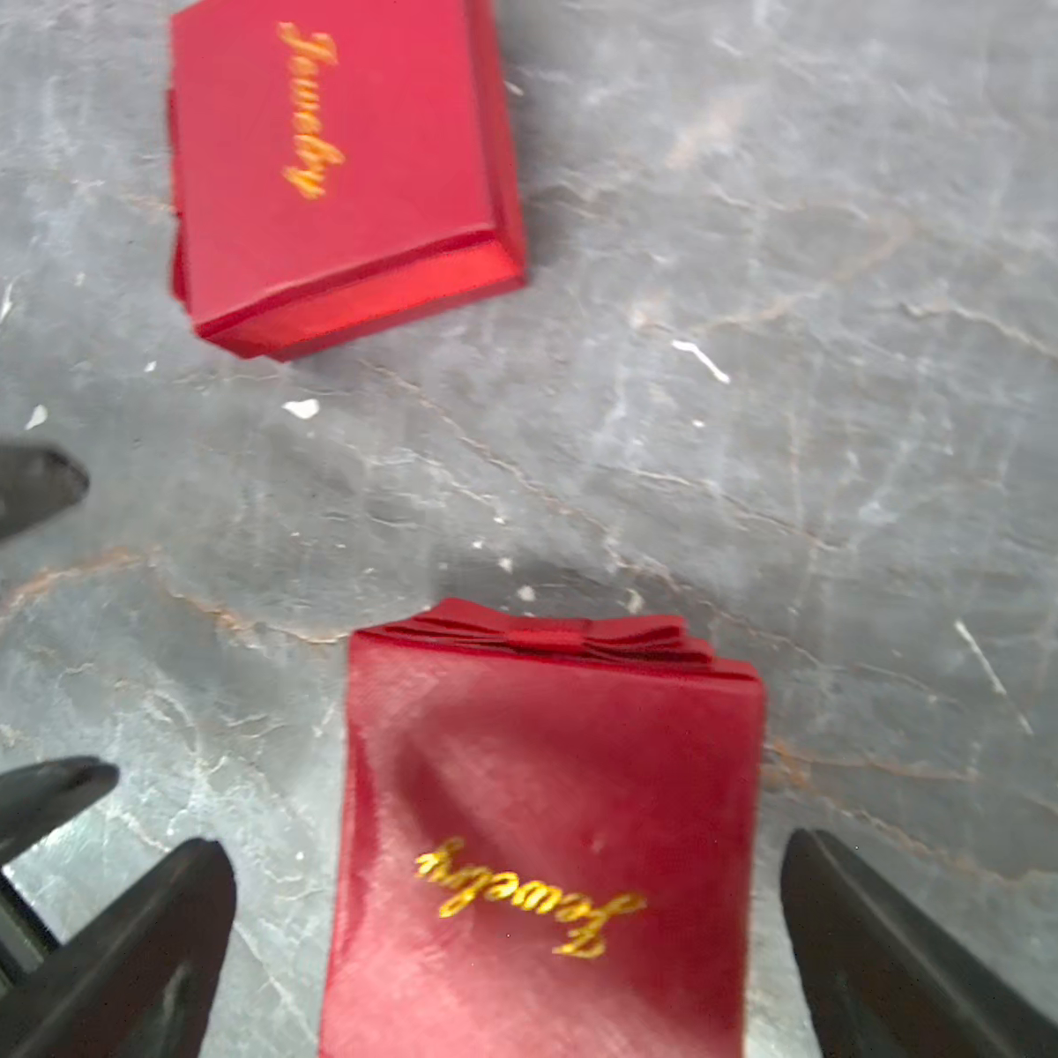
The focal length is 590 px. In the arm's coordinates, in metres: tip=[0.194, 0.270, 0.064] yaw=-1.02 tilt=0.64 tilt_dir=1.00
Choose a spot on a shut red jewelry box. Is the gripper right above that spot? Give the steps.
Shut red jewelry box: pixel (547, 826)
Where the gripper would land: (540, 823)
Offset right in the picture ≈ 0.002 m
Offset up in the picture ≈ -0.001 m
Picture right, in the arm's axes = (cos(yaw), sin(yaw)) = (cos(-1.02), sin(-1.02)) = (0.523, -0.852)
Picture up, in the arm's axes = (-sin(yaw), cos(yaw)) = (0.852, 0.523)
Move = offset right · picture right + offset up · picture up = 0.002 · (0.523, -0.852) + (-0.001) · (0.852, 0.523) = (0.000, -0.002) m
New position = tip + move = (0.194, 0.270) + (0.000, -0.002) = (0.194, 0.268) m
Distance to move = √(0.000² + (-0.002)²) = 0.002 m
Lined up (within 0.02 m)? 0.002 < 0.02, so yes
